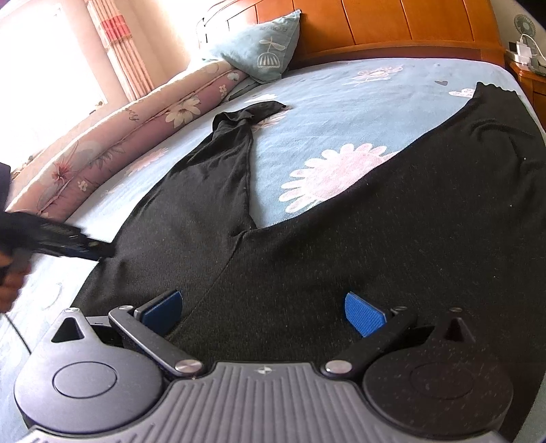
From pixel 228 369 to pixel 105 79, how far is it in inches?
117.58

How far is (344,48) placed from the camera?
2.556 feet

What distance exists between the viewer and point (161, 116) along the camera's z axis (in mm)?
770

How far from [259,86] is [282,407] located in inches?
43.23

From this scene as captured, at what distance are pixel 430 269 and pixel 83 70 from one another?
120.79 inches

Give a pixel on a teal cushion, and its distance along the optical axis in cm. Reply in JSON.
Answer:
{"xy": [259, 47], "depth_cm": 83.8}

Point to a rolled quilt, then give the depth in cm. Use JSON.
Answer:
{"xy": [113, 143], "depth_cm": 66.1}

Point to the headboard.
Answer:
[392,24]

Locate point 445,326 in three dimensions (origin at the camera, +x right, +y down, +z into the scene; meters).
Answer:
(0.063, 0.032, 0.064)

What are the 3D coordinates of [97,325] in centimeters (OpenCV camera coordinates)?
(-6.1, 3.4, 7.2)

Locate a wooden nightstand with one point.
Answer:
(527,78)

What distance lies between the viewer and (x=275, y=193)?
292mm

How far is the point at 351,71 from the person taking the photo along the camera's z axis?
642 millimetres

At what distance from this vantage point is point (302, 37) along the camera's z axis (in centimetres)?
86.3

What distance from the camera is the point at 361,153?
29.2cm

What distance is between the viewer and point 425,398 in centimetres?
3.8

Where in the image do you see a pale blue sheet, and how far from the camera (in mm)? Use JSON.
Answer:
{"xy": [324, 102], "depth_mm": 487}

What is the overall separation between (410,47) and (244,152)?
820 millimetres

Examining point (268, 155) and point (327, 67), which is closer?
point (268, 155)

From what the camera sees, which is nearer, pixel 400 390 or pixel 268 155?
pixel 400 390

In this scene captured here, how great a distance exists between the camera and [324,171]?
28.7 centimetres

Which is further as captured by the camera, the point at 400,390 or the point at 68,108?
the point at 68,108
